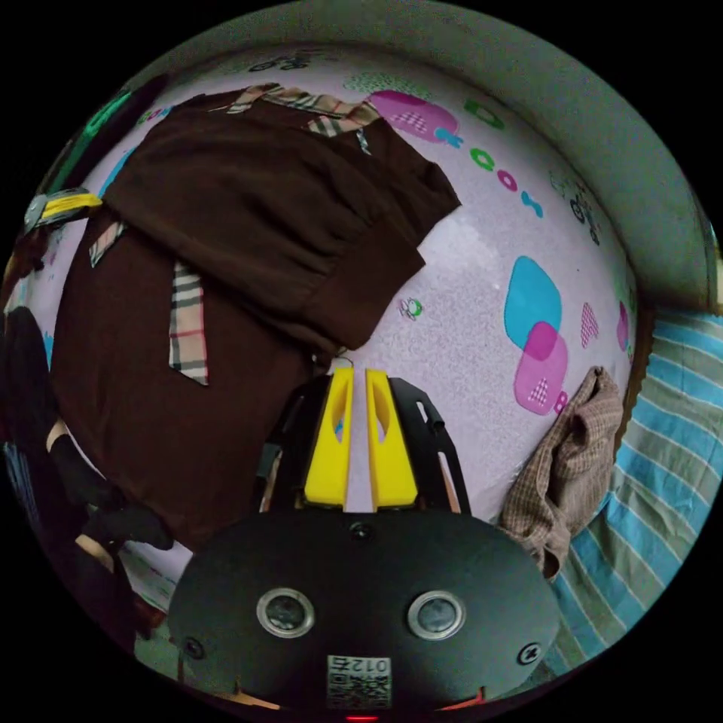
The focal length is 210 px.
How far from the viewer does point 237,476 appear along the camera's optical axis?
19.7 centimetres

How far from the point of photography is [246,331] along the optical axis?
17.8cm

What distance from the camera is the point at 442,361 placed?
8.41 inches

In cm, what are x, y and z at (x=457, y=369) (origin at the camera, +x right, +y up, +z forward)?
(10.4, -0.1, 21.8)

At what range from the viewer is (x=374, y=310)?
0.618 ft

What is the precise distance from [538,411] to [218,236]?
18.59 inches

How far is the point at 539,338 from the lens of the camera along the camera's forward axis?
0.770ft

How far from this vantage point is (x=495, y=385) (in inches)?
9.12

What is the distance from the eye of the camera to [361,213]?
167mm

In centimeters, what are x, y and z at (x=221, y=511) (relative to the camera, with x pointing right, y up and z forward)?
(-18.5, -18.8, 20.1)

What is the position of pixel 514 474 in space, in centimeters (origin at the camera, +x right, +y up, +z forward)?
(25.1, -17.6, 26.8)

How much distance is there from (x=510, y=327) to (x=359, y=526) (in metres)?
0.27

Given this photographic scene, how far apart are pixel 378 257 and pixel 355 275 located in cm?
2.7

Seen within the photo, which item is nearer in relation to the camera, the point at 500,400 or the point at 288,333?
the point at 288,333

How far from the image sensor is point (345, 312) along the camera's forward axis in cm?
17.8

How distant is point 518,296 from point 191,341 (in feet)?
1.24

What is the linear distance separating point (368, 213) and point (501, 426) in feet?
0.99

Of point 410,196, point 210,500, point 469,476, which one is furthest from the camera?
point 469,476

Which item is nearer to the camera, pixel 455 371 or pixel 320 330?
pixel 320 330

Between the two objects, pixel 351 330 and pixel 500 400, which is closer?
pixel 351 330

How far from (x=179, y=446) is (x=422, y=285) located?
1.072ft

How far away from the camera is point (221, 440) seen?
189 millimetres

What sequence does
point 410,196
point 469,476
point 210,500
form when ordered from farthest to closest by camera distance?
point 469,476 > point 210,500 > point 410,196
